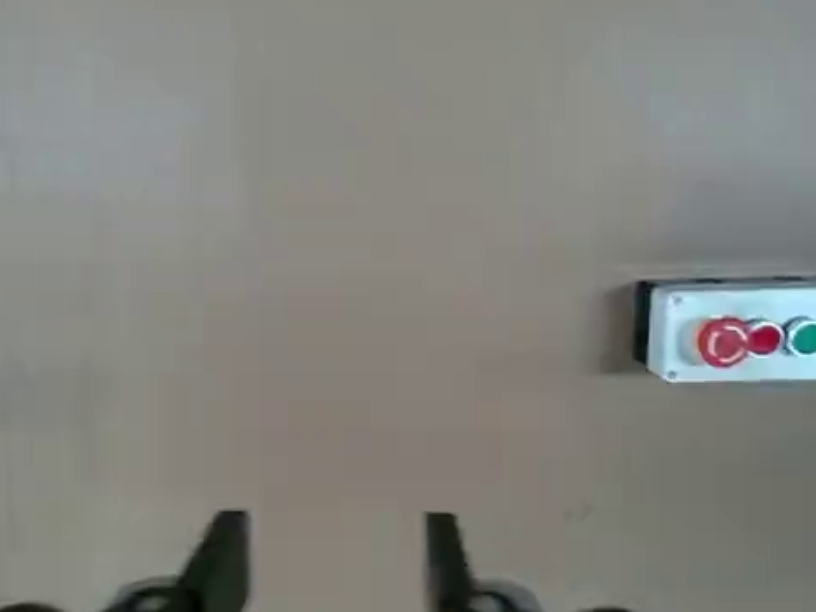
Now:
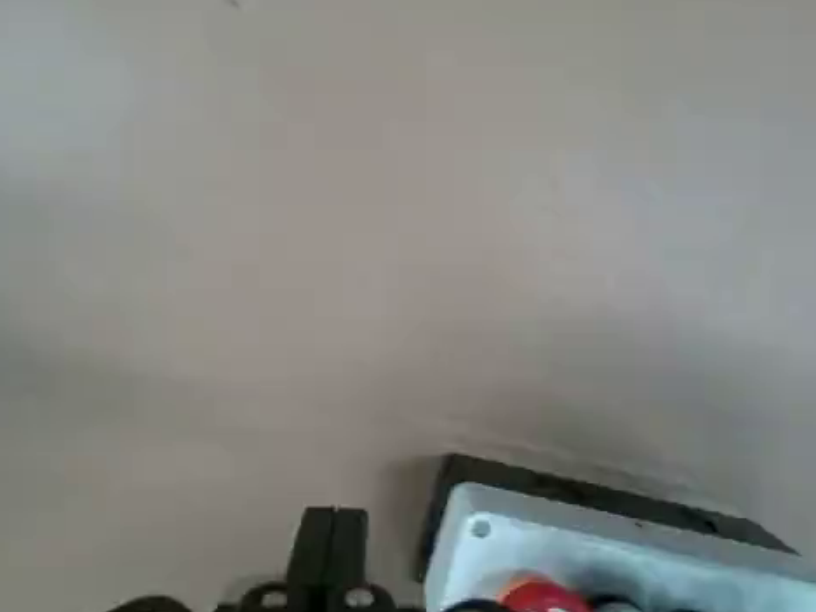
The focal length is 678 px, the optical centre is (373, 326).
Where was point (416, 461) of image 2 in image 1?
[621, 287]
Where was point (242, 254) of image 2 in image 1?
[504, 198]
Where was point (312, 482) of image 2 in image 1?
[567, 314]
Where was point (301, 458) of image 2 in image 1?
[559, 302]
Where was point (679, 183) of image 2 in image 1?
[738, 90]
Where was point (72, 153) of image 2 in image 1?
[403, 169]
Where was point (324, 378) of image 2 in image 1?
[562, 254]
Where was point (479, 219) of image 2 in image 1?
[628, 144]
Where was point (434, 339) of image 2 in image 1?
[618, 217]
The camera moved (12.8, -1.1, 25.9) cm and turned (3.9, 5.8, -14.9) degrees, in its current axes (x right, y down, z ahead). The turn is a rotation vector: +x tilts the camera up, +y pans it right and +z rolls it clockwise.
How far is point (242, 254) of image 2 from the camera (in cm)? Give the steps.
Match in image 1: (504, 198)
Lens distortion: small
Without the rotation = (504, 198) rotated by (-3.9, -5.8, 14.9) degrees = (456, 275)
Disparity in x = 456 - 242 = 214 px
Pixels from centre = 456 - 373 = 83 px
Depth = (focal length * move right - pixels from centre * move ahead) / disparity = (678 * 12.8 - 83 * 25.9) / 214 = (8678.4 - 2149.7) / 214 = 6528.7 / 214 = 30.5 cm
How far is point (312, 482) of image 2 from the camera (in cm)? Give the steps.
Match in image 1: (567, 314)
Lens distortion: small
Without the rotation = (567, 314) rotated by (-3.9, -5.8, 14.9) degrees = (487, 400)
Disparity in x = 487 - 312 = 175 px
Pixels from centre = 487 - 373 = 114 px
Depth = (focal length * move right - pixels from centre * move ahead) / disparity = (678 * 12.8 - 114 * 25.9) / 175 = (8678.4 - 2952.6) / 175 = 5725.8 / 175 = 32.7 cm
